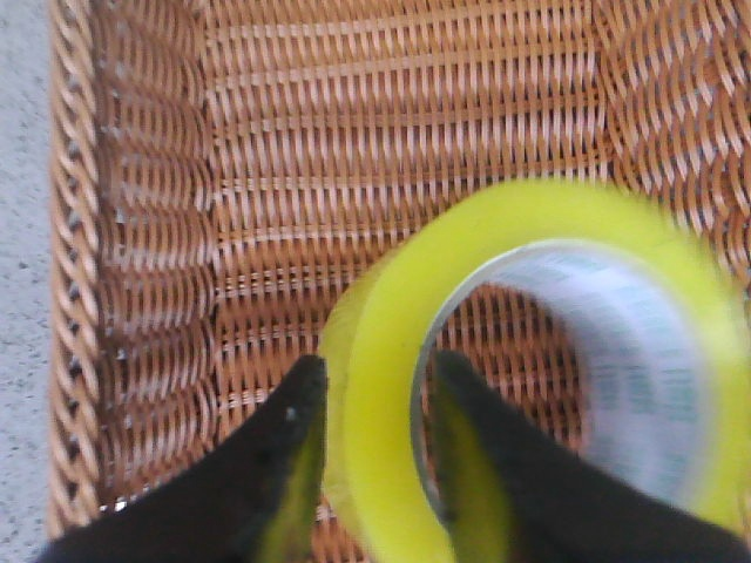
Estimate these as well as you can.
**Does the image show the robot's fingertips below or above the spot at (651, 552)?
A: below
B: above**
B

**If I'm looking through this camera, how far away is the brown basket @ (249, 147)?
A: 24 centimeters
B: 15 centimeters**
A

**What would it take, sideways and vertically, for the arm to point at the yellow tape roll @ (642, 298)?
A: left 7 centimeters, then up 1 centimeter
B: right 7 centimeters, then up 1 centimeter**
B

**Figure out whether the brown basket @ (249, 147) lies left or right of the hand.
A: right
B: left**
B

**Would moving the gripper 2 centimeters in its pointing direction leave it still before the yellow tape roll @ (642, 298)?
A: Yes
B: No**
A

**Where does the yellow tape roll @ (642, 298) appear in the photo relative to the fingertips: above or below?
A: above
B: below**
A

